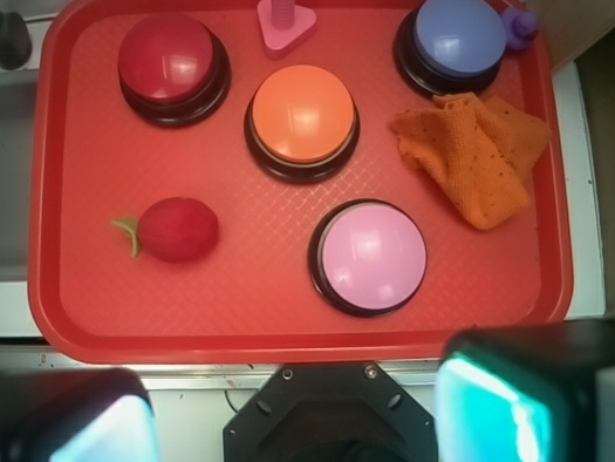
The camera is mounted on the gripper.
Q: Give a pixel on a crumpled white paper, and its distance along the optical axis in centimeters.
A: I can't find the crumpled white paper in this picture.
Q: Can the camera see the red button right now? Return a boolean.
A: true
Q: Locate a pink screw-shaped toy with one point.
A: <285, 17>
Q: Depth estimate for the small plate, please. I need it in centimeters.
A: I don't see the small plate anywhere in the frame.
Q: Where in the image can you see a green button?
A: The camera can't see the green button from here.
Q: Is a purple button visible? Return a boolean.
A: true
